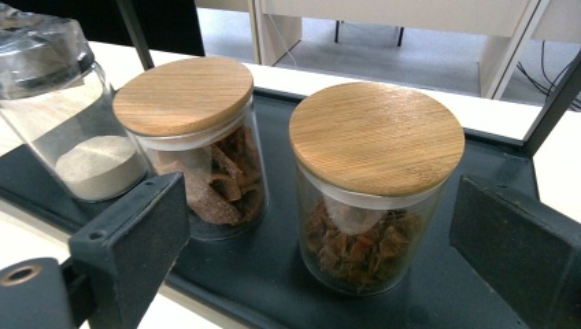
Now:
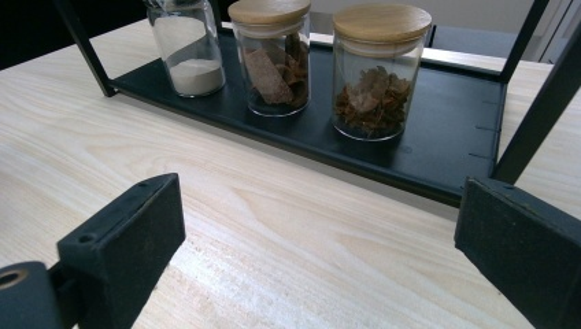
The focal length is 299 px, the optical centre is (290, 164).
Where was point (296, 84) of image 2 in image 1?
[243, 197]
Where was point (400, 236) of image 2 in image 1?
out of view
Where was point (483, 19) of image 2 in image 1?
[453, 21]
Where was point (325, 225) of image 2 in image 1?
out of view
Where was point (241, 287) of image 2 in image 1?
out of view
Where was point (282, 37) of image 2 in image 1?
[209, 148]
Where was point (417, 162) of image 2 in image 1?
out of view
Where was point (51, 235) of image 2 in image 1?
out of view
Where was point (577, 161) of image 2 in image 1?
out of view
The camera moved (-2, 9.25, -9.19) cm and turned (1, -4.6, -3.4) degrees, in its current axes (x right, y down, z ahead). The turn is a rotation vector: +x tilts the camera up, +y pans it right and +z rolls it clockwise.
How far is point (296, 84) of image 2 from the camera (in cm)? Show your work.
Same point in image 1: (243, 197)
Lens distortion: small
Without the rotation = (243, 197) rotated by (-1, 4.6, 3.4) degrees = (265, 200)
Shift in y = 200 - 84 = 116 px
Pixels from centre = 200 - 164 = 36 px
Depth = (focal length · move down - pixels from centre · move ahead) / shift = (299 · 9.25 - 36 · (-9.19)) / 116 = (2765.75 - (-330.84)) / 116 = 3096.59 / 116 = 26.7 cm
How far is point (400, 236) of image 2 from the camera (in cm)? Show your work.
Same point in image 1: out of view, so can't triangulate
Depth ≈ 18.8 cm
